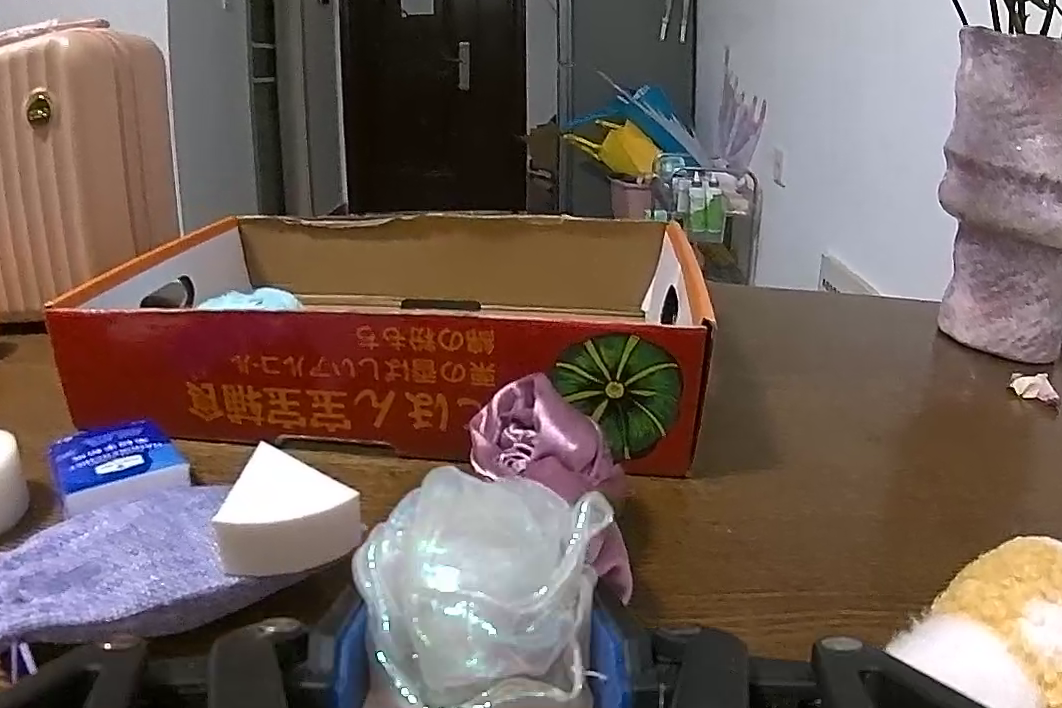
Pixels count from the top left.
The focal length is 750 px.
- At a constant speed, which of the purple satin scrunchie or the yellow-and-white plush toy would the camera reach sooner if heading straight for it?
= the yellow-and-white plush toy
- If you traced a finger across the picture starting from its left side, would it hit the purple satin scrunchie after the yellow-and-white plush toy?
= no
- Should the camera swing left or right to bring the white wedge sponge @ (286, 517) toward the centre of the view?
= left
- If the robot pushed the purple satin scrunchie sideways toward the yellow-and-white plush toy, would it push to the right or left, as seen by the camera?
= right
